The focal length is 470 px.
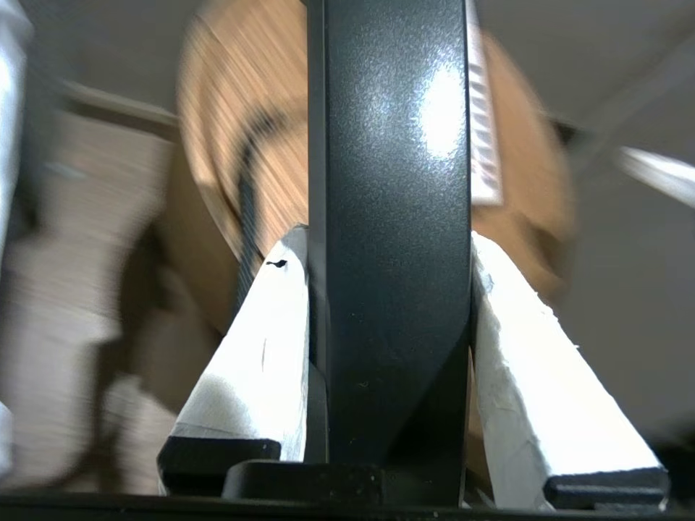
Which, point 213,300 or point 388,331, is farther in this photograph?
point 213,300

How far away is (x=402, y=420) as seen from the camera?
90 millimetres

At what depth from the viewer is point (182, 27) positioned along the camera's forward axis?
0.77 metres

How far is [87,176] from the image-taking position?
0.89 meters

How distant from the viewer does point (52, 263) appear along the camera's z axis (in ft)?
2.72

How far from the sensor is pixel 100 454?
32.23 inches

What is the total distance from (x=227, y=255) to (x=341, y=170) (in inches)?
10.73

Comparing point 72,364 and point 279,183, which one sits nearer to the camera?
point 279,183

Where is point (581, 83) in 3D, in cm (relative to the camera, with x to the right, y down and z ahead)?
(40.2, -30.5, 81.4)

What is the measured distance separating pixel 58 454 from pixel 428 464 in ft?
2.98

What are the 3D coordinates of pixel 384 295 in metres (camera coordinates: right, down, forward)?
(0.007, 0.007, 0.089)

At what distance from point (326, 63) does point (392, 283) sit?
4.3 centimetres

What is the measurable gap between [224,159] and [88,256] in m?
0.65

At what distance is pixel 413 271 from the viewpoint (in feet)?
0.29

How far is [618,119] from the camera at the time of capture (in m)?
0.94

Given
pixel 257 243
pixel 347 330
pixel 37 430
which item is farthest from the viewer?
pixel 37 430

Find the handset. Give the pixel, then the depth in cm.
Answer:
(389, 181), 8.9 cm

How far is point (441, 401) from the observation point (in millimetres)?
90
